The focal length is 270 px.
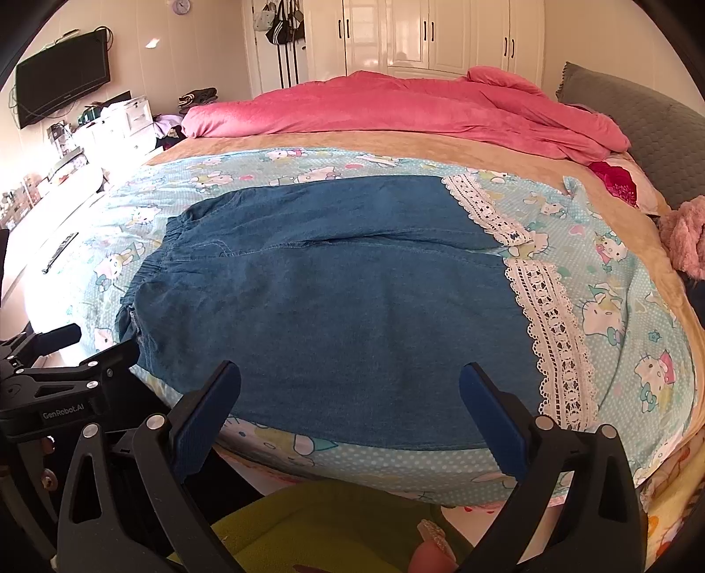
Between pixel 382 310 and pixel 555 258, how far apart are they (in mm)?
264

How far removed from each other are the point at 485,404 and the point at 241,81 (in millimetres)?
3778

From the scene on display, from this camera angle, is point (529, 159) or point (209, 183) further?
point (529, 159)

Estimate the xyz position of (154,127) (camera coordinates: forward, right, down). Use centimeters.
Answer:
(123.3, -134.3, -111.7)

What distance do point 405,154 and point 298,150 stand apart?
25.1cm

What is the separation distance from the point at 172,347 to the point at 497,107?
1.25m

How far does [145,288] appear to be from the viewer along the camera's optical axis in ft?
0.82

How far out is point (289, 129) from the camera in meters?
0.73

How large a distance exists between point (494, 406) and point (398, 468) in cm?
13.7

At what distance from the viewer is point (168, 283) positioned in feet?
0.87

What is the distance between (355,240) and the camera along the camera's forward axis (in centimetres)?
30.3

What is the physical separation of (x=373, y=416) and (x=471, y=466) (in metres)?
0.09

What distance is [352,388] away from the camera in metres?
0.19

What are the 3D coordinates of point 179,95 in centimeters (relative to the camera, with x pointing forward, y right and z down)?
(161.0, -154.8, -176.6)

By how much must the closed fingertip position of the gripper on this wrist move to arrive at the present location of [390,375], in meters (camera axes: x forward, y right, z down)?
(0.069, 0.030, 0.029)

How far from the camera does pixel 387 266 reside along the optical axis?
27.4 centimetres

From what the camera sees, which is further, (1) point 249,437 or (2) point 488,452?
(1) point 249,437

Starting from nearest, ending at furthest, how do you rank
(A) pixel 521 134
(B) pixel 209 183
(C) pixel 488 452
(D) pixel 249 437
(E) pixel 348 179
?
(C) pixel 488 452 < (D) pixel 249 437 < (E) pixel 348 179 < (B) pixel 209 183 < (A) pixel 521 134

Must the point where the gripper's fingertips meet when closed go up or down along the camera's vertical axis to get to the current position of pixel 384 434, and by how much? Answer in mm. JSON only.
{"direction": "down", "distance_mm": 69}

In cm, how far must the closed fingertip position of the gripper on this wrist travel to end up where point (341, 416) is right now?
7.9

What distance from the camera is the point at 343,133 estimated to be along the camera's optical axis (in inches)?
27.05

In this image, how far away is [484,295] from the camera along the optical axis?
245 millimetres

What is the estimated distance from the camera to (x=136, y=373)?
0.22 meters

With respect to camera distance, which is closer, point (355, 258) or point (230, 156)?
point (355, 258)

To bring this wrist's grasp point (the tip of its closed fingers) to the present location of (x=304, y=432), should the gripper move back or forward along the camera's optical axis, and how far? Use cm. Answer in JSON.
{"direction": "forward", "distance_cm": 5.1}

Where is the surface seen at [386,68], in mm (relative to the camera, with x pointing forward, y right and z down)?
(1946, 355, -2136)

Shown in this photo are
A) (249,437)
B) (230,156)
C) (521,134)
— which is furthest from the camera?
(521,134)
